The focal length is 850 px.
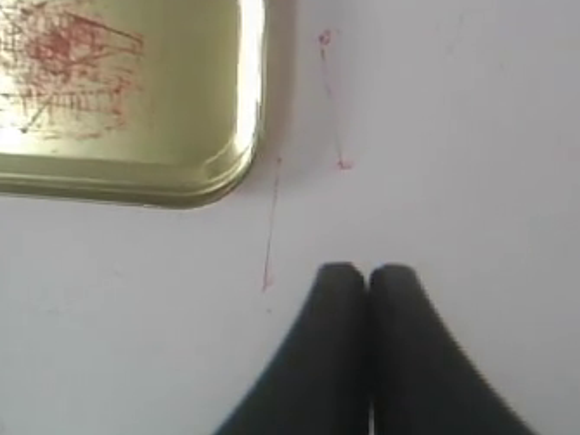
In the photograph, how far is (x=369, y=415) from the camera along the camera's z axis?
0.10 meters

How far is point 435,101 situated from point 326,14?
0.04 m

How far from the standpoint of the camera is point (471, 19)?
241 millimetres

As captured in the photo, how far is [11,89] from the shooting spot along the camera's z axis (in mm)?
272

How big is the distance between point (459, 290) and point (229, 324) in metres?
0.07

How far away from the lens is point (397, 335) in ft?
0.33

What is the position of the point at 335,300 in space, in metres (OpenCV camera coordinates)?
(0.006, 0.011, 0.110)

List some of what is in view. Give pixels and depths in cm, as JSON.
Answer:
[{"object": "gold lid", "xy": [49, 45], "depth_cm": 26.6}]

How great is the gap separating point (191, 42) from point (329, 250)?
0.249 feet

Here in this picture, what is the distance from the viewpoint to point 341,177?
259 mm

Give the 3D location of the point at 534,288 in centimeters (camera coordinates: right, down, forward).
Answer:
(7.3, 2.1, 25.3)

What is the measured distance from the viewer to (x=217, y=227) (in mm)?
270

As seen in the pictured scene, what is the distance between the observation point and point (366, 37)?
0.25 m

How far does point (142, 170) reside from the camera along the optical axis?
26.8 centimetres

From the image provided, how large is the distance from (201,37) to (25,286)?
0.10 metres
